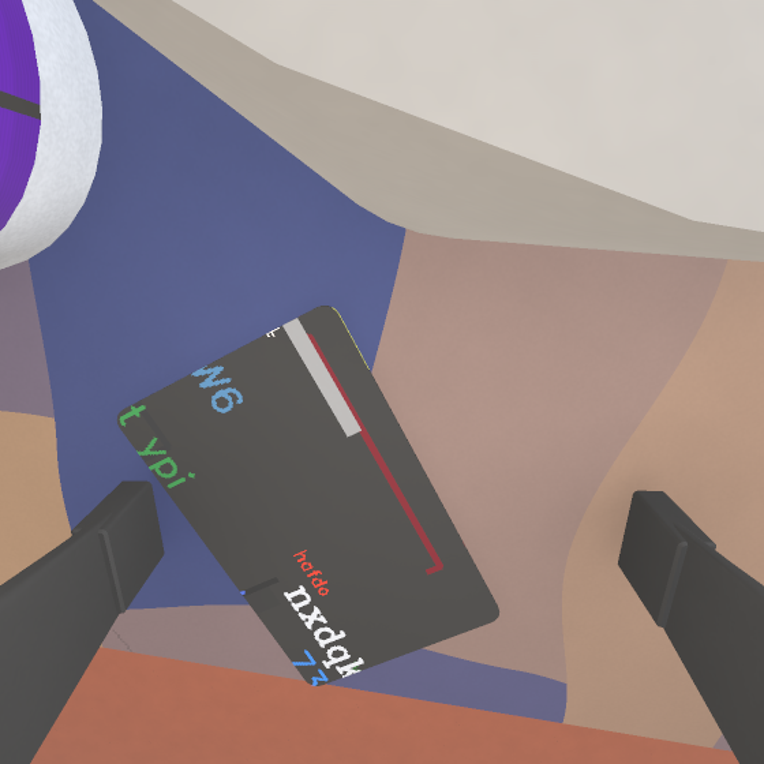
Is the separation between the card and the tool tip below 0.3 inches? No
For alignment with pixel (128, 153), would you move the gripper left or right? Left
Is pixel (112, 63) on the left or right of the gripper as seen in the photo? Left
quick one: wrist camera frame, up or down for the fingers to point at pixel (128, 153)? Up
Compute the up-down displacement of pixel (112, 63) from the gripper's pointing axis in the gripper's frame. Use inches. 3.5 inches up
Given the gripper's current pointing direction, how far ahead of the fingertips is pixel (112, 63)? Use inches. 0.2 inches
